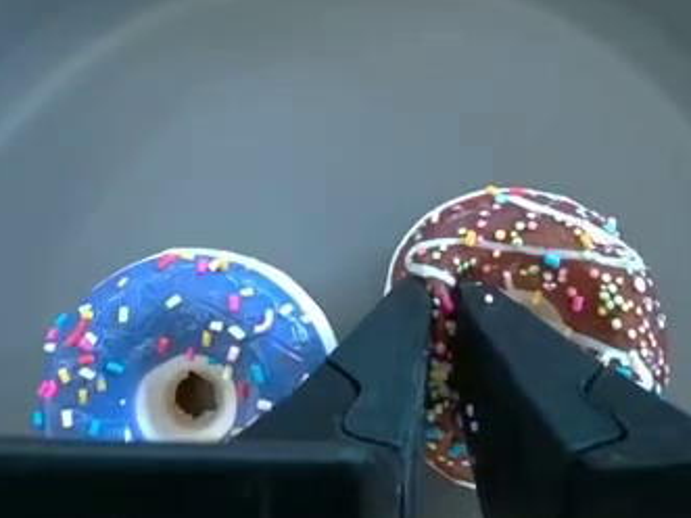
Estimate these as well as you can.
> Sliding the camera sideways to centre the brown donut near (514, 239), which way should it move, left or right?
right
> Suppose something hits the brown donut near (514, 239) on the side opposite the blue donut near (188, 343). Does the brown donut near (514, 239) move left or right in the image?
left
> If the photo is rotated 90 degrees clockwise, which ends up farther right: the brown donut near (514, 239) or the blue donut near (188, 343)?
the brown donut
> Reading the image line by line, starting at the top like a page of text, which of the blue donut near (188, 343) or the brown donut near (514, 239) comes later?
the blue donut
> Of the two sideways gaps around the blue donut near (188, 343), is the gap to the left border the smaller one?
yes
